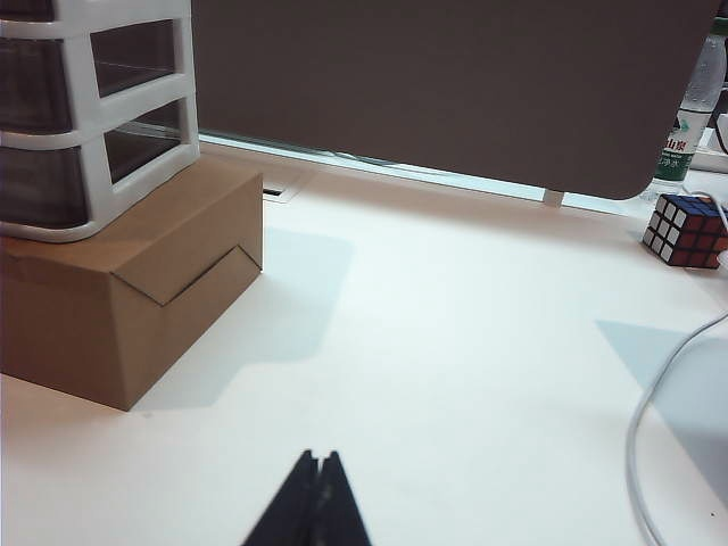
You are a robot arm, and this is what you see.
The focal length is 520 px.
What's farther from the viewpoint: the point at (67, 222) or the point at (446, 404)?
point at (446, 404)
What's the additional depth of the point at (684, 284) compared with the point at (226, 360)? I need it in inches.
7
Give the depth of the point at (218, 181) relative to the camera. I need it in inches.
15
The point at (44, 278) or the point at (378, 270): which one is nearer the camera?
point at (44, 278)
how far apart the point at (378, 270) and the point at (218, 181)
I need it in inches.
6
